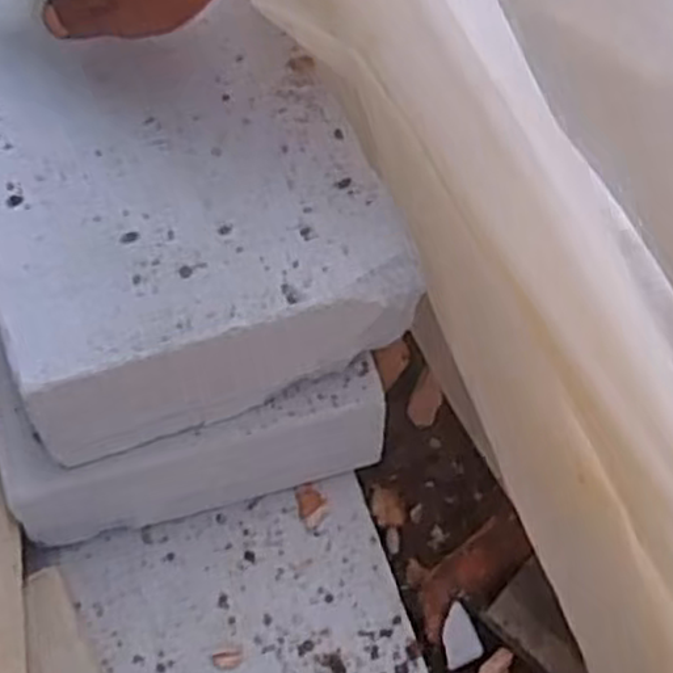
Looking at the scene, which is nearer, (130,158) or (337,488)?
(130,158)

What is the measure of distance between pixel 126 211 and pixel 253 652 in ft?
0.785

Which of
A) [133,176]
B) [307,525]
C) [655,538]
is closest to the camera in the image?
[655,538]

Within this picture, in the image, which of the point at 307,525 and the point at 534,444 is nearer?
the point at 534,444

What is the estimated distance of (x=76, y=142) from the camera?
0.497m

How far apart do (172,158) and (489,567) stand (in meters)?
0.289

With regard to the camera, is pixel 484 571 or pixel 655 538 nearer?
pixel 655 538

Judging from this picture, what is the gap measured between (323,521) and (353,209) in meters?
0.185

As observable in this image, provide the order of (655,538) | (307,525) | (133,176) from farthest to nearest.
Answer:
(307,525)
(133,176)
(655,538)

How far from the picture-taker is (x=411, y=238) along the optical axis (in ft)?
1.536

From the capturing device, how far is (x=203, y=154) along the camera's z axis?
1.633ft

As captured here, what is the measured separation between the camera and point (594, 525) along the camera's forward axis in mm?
430

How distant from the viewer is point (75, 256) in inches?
18.00

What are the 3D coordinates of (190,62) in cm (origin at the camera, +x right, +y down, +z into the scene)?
(-8.0, -15.3, 53.5)

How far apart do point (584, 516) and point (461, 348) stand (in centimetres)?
10.2

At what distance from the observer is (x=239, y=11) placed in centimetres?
54.3

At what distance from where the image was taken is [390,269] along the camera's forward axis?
18.15 inches

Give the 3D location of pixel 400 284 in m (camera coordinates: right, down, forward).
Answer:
(0.033, -0.026, 0.465)

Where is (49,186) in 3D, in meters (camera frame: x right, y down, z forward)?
(-0.141, -0.074, 0.481)

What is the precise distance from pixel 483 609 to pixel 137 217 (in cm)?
28.6

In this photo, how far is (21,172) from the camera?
48.5 cm

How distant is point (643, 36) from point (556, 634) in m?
0.411

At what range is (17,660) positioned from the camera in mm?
422
